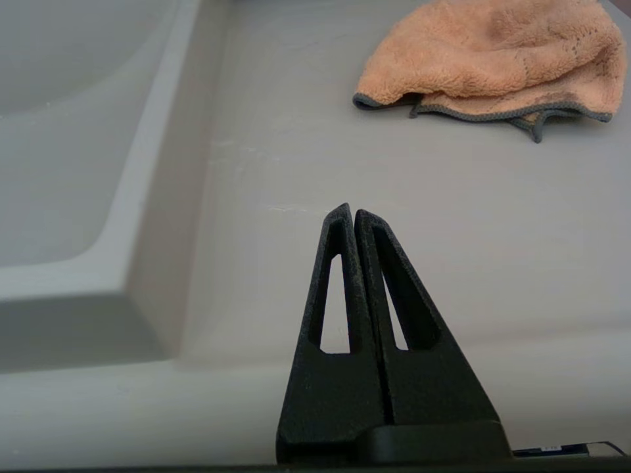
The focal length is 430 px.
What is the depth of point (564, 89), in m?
0.27
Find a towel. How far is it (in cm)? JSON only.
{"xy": [516, 61], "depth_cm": 27.8}
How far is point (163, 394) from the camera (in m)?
0.19
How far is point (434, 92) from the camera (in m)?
0.29
